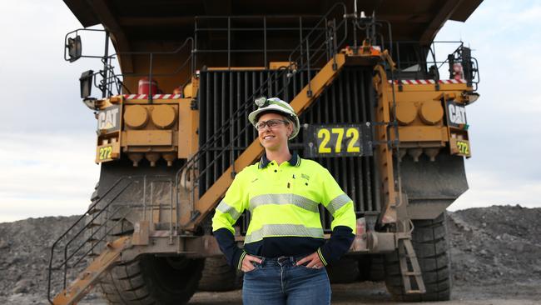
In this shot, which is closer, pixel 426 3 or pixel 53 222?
pixel 426 3

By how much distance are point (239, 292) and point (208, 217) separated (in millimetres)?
4860

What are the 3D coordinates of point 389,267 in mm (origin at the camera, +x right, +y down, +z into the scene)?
(1457, 1406, 6535)

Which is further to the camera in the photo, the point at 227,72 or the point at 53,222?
the point at 53,222

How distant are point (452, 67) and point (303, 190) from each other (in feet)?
17.4

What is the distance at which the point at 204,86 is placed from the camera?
20.0ft

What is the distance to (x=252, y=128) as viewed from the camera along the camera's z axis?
5.96 m

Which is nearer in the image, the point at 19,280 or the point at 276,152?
the point at 276,152

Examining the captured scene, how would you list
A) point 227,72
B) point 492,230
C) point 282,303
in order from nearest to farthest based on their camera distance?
point 282,303 → point 227,72 → point 492,230

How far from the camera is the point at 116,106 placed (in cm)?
616

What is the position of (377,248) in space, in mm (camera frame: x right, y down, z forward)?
(1041, 936, 5180)

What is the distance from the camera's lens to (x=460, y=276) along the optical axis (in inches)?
429

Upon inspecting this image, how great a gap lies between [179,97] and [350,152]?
7.04 feet

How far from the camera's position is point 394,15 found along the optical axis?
7.82 meters

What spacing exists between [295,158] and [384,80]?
12.2ft

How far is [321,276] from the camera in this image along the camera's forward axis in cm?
240

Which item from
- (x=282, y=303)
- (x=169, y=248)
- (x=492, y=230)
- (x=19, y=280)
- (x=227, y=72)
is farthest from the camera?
(x=492, y=230)

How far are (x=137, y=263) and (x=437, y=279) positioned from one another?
11.6ft

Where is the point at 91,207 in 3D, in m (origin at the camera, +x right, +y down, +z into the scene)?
(-2.07, 0.63, 6.18)

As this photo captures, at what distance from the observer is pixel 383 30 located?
26.3 feet

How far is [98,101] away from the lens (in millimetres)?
6438

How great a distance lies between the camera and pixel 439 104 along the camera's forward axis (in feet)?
20.6

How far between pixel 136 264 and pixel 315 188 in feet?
13.2
